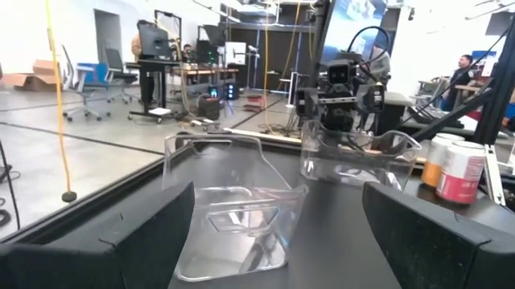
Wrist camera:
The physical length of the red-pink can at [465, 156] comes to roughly 127 millimeters.
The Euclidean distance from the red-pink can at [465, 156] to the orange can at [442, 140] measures 73 millimeters.
